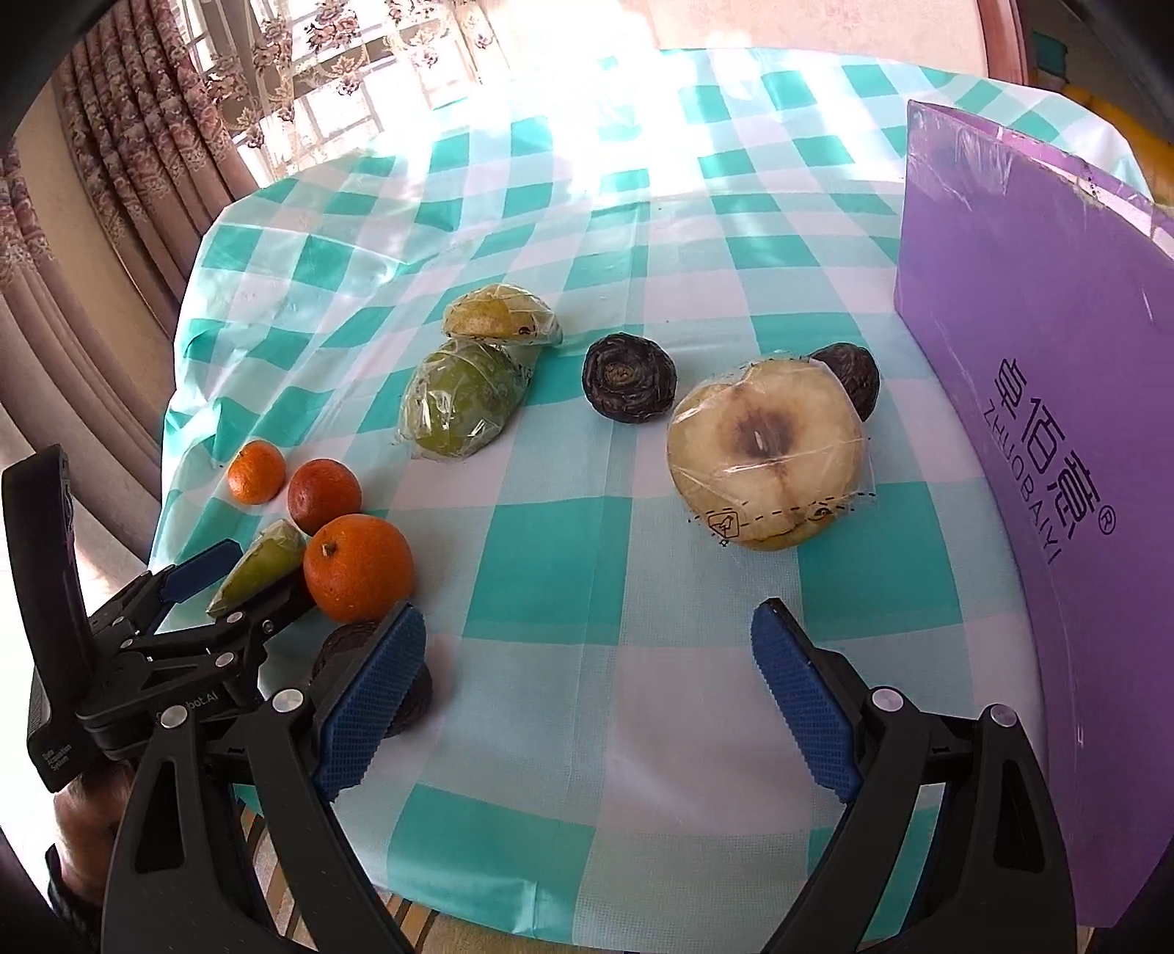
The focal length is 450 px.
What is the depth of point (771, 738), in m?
0.10
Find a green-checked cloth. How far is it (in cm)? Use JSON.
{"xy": [605, 780], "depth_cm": 10.7}
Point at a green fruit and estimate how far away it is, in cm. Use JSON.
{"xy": [467, 389], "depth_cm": 19.1}
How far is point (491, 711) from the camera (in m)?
0.13
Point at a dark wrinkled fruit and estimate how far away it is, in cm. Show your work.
Position in the image: (629, 376)
Endpoints: (583, 367), (674, 390)
Apparent size = √((674 − 583)² + (390 − 367)²) = 94 px
Physical size ≈ 3.8 cm
Distance = focal length × physical size ÷ apparent size = 450 × 3.8 ÷ 94 = 18.2 cm
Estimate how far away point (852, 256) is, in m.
0.24
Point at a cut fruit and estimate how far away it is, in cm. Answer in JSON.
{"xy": [764, 448], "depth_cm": 10.6}
